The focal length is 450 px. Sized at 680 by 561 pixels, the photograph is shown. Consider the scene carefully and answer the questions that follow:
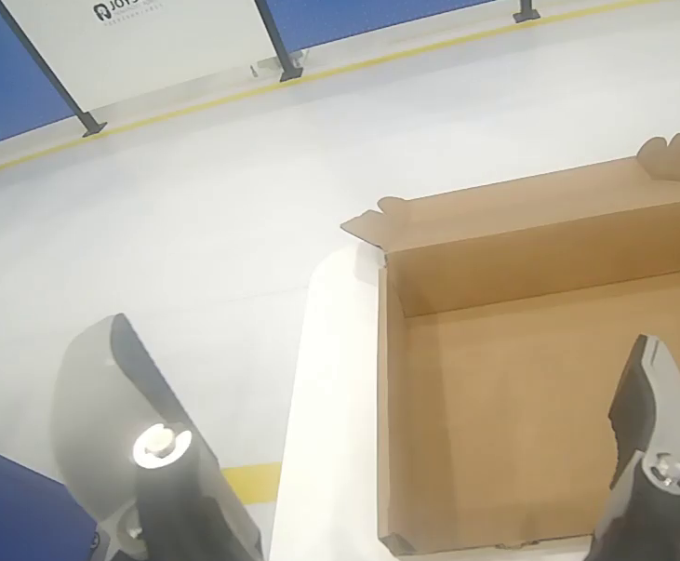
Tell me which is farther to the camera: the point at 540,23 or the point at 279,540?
the point at 540,23

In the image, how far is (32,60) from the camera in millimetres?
3229

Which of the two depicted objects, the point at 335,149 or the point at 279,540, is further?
the point at 335,149

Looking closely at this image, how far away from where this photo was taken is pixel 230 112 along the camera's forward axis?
2987 mm

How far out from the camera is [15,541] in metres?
0.95

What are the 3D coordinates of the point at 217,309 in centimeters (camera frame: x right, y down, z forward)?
(-44.5, 10.8, 172.2)

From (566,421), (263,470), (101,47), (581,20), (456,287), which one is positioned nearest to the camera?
(566,421)

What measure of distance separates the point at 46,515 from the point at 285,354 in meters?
0.70

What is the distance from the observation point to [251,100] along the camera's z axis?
3042 millimetres

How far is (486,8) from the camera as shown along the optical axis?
8.937 ft

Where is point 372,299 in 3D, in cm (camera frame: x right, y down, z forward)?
(3.3, 1.8, 44.5)

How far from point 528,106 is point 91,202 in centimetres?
236.0

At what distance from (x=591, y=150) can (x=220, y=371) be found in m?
1.58

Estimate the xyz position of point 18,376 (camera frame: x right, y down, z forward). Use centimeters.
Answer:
(-122.5, 36.8, 183.7)

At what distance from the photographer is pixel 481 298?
1.270 ft

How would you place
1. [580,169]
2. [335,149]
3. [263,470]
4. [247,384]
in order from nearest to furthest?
[580,169]
[263,470]
[247,384]
[335,149]

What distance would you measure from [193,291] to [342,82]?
164.4cm

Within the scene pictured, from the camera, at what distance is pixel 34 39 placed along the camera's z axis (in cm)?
313.4

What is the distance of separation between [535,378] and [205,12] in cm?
324.4

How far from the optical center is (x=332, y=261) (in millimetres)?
504

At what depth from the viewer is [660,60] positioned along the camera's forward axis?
6.246 feet

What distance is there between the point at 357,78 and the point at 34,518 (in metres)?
2.56

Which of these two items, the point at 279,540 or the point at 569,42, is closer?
the point at 279,540
